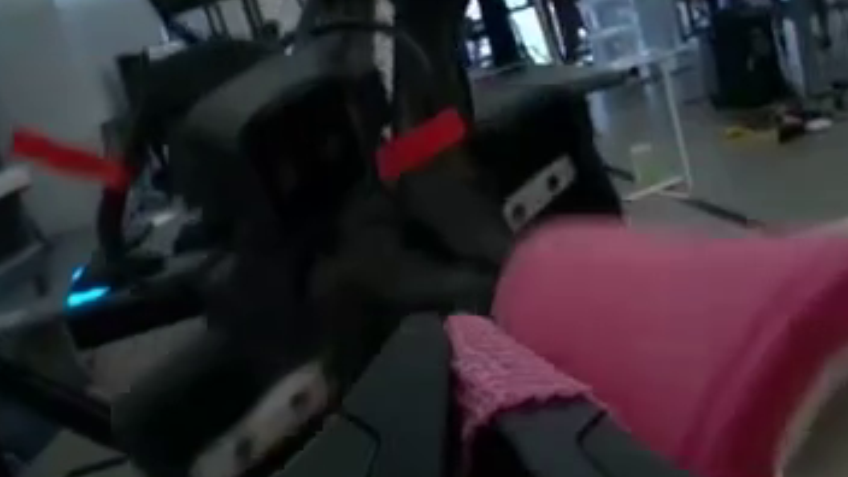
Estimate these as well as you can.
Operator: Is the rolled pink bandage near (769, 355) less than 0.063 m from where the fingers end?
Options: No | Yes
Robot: Yes
